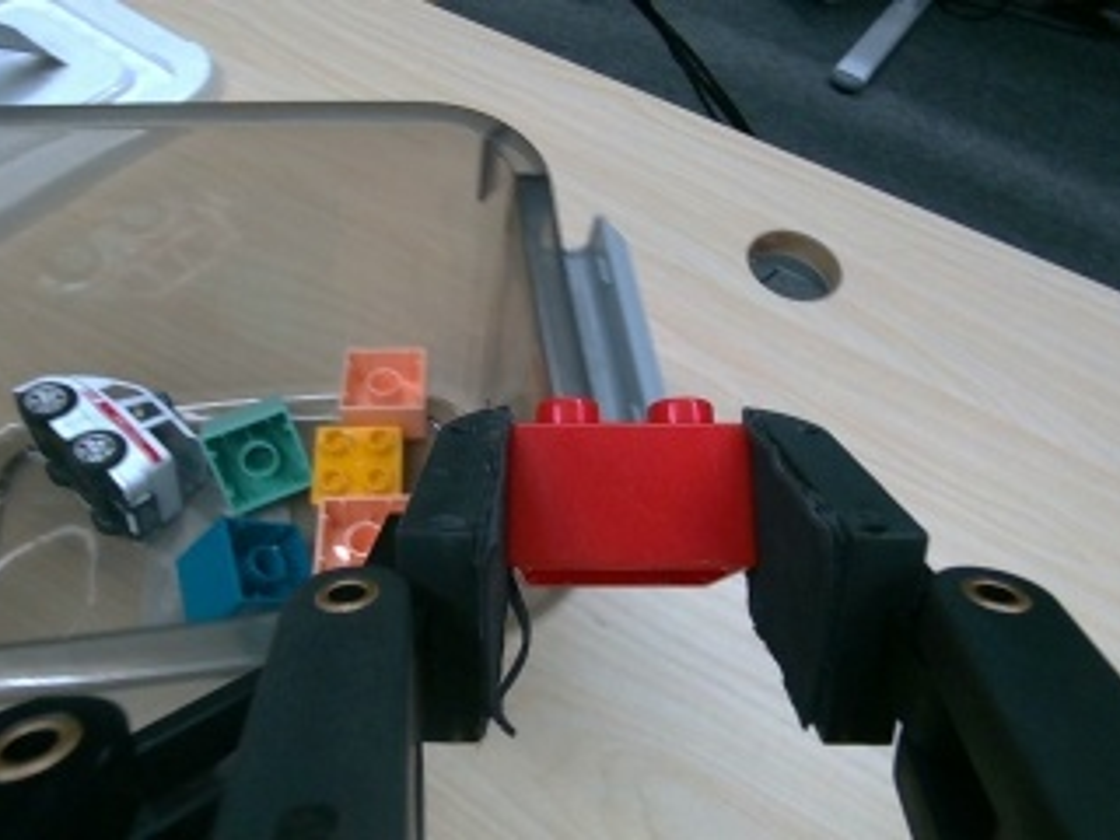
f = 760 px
Which is narrower when measured in real life, the toy car or the small teal block located at (x=250, y=442)?
the small teal block
Left or right: in which direction does the small teal block located at (x=250, y=442) need to move to be horizontally centred, with the camera kept still?
right
Move the toy car, not the camera: which way, horizontally, gets it centred in the image?
right
